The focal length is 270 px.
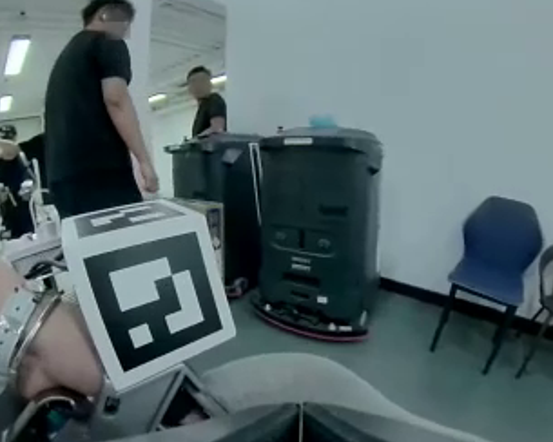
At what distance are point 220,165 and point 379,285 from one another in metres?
1.401

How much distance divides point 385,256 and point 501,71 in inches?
54.84

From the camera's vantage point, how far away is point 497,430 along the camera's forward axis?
707mm

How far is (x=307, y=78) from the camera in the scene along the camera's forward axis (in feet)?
6.513

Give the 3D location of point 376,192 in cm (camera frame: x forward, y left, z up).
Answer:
(134.0, -50.1, 15.2)

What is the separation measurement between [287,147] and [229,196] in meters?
0.616

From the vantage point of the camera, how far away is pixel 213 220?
1.558 meters

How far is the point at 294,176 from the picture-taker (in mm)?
1259

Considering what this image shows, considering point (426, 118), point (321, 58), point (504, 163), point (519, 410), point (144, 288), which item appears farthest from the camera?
point (321, 58)

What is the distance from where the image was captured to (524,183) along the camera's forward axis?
48.21 inches

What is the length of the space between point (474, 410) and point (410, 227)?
1.169 meters

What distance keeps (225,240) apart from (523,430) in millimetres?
1887

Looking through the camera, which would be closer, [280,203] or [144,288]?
[144,288]

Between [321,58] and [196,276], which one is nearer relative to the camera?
[196,276]

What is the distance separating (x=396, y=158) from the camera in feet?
5.550

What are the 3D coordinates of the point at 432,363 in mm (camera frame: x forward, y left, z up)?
(1154, -809, -719)

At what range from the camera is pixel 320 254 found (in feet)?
4.237

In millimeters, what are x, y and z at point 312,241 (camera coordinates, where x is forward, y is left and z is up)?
(1292, -173, -98)

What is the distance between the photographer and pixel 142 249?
118 millimetres

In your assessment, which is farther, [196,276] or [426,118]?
[426,118]

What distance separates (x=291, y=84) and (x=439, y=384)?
7.281 feet

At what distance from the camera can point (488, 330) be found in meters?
1.358

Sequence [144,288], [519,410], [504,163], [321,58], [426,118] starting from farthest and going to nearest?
[321,58]
[426,118]
[504,163]
[519,410]
[144,288]
